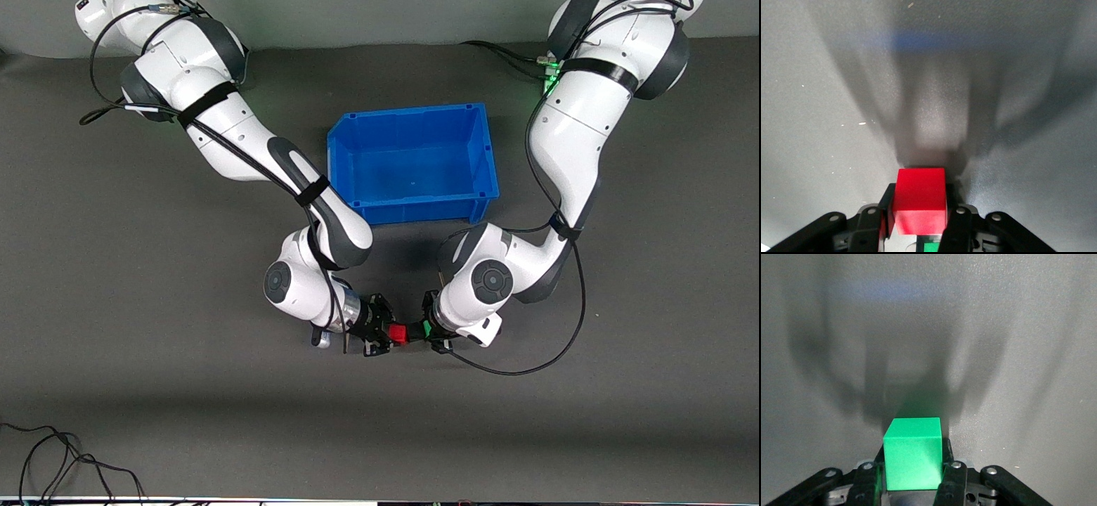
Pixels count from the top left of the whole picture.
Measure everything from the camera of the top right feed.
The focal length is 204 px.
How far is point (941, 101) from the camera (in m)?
0.12
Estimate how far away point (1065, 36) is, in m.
0.09
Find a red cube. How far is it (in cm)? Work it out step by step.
Location: (920, 200)
Edge pixels: (920, 168), (920, 235)
Size in pixels = 235 - 168 = 67 px
Actual size ≈ 4.7 cm
Distance from the camera = focal length × actual size / size in pixels = 204 × 4.7 / 67 = 14.3 cm
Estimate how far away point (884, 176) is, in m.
0.18
